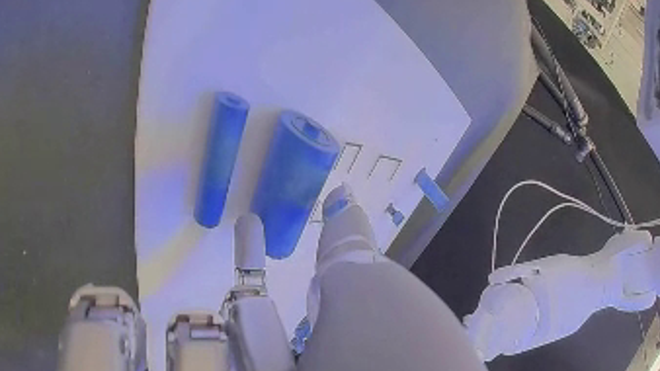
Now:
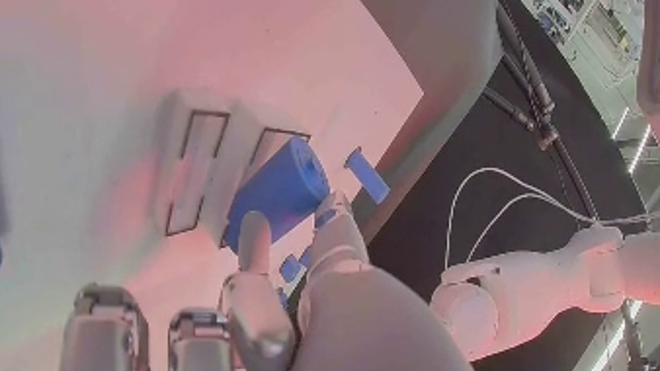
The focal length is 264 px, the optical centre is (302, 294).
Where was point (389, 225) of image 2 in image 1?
[443, 232]
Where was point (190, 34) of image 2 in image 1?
[345, 93]
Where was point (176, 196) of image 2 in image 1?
[321, 194]
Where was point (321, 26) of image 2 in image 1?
[409, 85]
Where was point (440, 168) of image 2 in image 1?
[486, 183]
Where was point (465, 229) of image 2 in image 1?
[510, 235]
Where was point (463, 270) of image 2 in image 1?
[508, 271]
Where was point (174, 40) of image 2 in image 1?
[337, 96]
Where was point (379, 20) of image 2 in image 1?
[443, 74]
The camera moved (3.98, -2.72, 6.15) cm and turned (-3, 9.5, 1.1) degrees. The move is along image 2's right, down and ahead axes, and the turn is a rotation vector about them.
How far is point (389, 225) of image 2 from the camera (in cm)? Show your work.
Same point in image 1: (443, 232)
Lens distortion: too large to triangulate
Depth ≈ 68.9 cm
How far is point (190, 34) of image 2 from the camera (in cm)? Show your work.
Same point in image 1: (345, 93)
Lens distortion: too large to triangulate
Depth ≈ 7.0 cm
